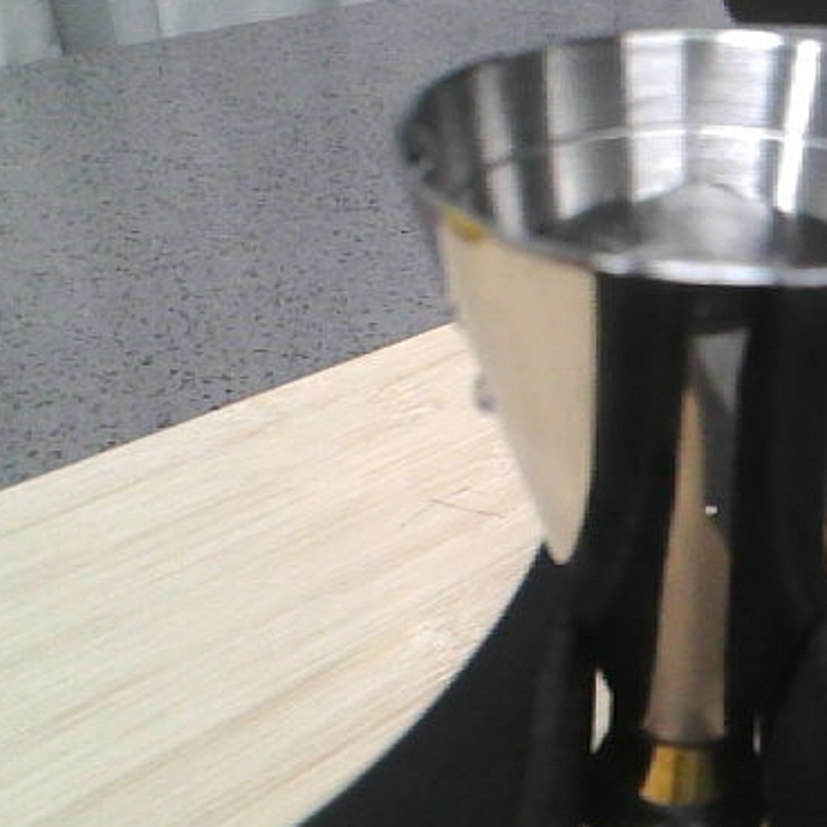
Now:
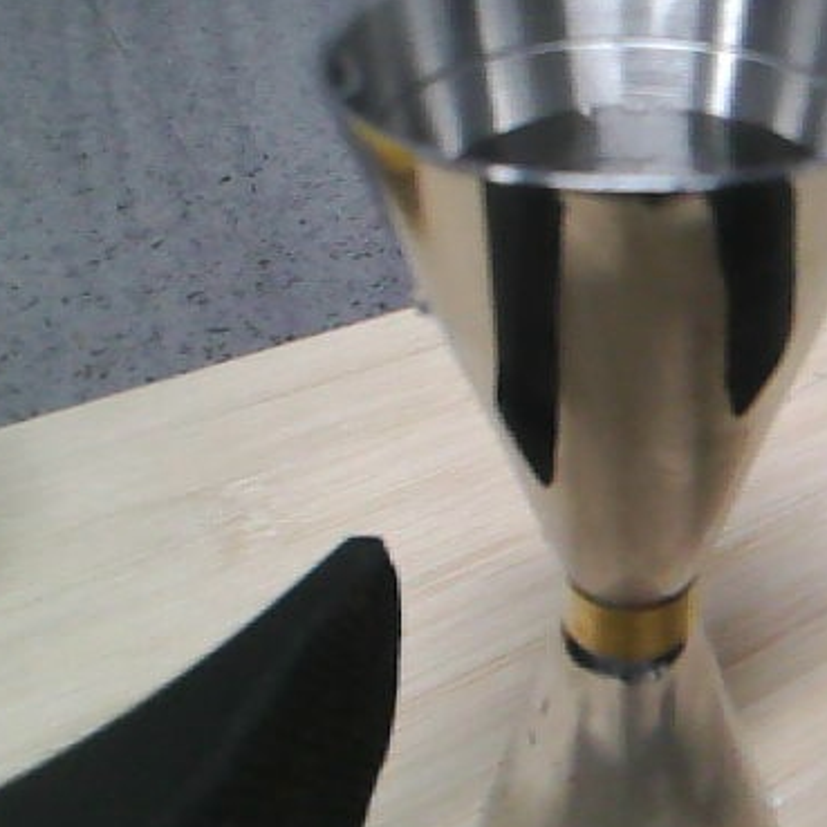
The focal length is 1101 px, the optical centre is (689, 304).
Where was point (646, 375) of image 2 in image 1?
moved
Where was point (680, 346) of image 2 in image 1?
moved
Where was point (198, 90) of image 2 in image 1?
out of view
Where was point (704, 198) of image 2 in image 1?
moved
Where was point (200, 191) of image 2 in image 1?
out of view
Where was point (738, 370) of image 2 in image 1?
moved
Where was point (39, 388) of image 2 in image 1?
out of view
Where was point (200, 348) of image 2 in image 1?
out of view
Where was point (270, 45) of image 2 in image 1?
out of view
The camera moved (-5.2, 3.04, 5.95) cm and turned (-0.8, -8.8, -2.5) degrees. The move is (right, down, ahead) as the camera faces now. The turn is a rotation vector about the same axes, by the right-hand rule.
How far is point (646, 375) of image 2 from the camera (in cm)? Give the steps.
Match in image 1: it moved, so can't triangulate
Depth by eye ≈ 8.2 cm
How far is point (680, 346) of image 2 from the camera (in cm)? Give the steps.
Match in image 1: it moved, so can't triangulate
Depth by eye ≈ 8.0 cm
